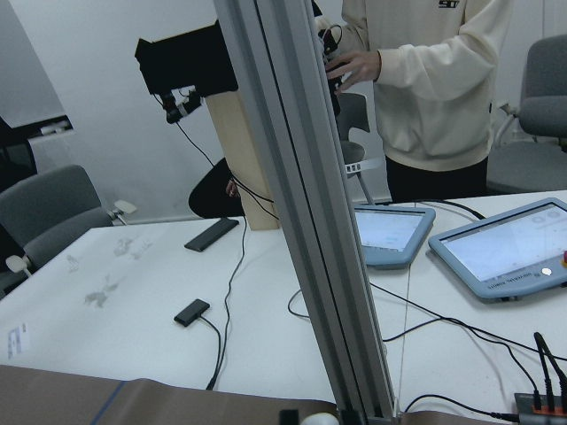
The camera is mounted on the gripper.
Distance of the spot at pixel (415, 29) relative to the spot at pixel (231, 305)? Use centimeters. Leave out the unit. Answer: 85.1
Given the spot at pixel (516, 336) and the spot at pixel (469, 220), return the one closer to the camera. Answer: spot at pixel (516, 336)
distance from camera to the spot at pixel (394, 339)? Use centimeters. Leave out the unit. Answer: 71.7
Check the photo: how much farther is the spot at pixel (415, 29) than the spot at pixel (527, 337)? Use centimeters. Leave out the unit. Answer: 43.4
